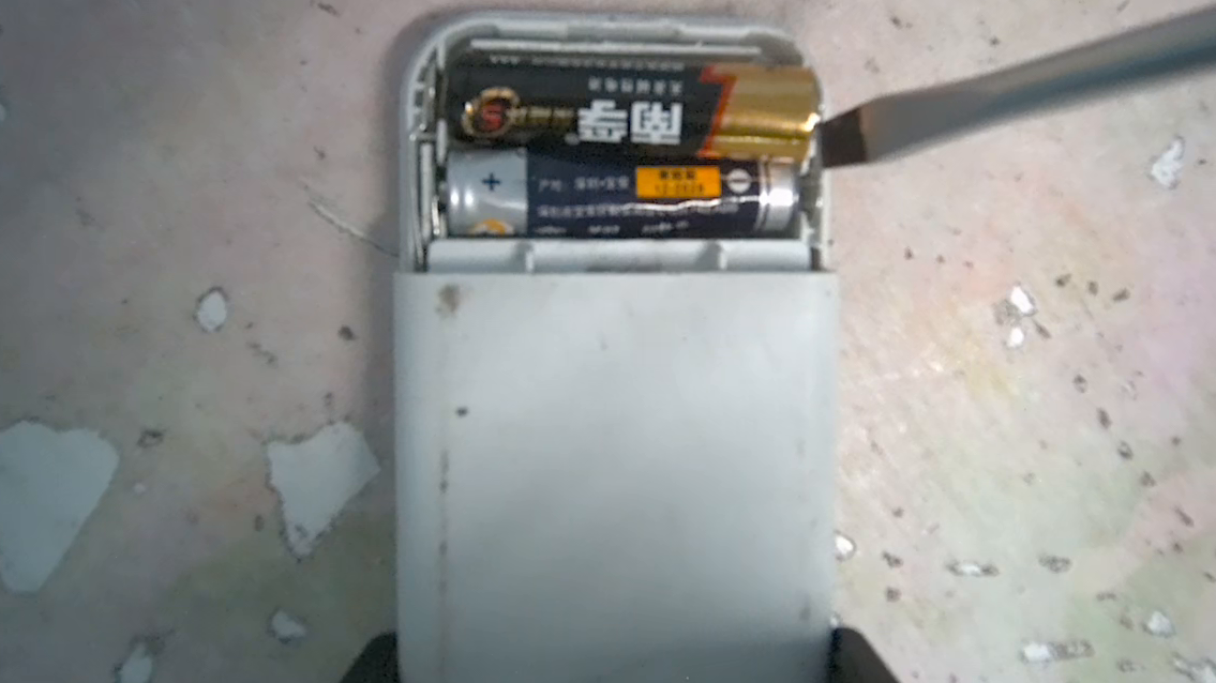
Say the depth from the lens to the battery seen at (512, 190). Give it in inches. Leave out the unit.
3.4
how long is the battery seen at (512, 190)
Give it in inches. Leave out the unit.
1.7
